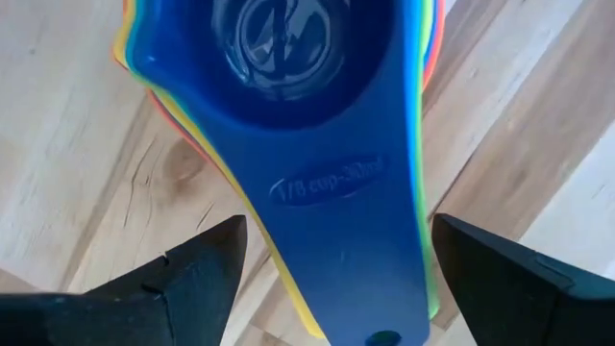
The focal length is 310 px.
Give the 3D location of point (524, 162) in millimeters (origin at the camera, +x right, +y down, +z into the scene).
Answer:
(97, -6, 142)

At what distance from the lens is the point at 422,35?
0.068 m

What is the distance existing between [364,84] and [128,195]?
0.433ft

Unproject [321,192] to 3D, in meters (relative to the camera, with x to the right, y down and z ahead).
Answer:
(0.002, 0.004, 0.074)

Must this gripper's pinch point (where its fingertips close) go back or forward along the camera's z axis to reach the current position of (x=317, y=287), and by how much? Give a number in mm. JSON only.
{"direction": "back", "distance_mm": 25}

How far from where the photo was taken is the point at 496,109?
0.138 m

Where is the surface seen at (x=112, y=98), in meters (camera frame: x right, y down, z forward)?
(-0.091, -0.035, 0.141)

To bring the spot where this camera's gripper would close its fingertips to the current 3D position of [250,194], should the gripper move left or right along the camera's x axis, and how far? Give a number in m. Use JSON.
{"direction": "left", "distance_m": 0.026}

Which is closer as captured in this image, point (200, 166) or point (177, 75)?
point (177, 75)

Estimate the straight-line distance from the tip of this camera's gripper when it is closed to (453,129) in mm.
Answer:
72

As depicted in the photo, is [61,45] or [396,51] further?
[61,45]

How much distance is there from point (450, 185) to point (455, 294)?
0.064 metres

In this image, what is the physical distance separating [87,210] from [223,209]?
0.067m

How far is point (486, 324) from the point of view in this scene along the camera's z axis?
0.259 ft

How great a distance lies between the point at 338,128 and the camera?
0.070 meters

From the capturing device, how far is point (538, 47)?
13.3cm

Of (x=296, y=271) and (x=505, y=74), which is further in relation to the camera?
(x=505, y=74)

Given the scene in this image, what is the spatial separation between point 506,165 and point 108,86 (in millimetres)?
186

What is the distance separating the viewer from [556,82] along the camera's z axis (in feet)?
0.444

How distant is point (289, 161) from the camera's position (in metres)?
0.073

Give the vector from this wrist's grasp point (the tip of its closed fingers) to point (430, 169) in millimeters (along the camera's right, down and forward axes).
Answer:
(43, -21, 34)

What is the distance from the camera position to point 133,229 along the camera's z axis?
15.2 cm

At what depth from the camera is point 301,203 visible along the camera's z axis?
0.075 metres

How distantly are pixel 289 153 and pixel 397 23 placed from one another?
36 mm

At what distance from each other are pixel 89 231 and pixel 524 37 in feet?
0.723
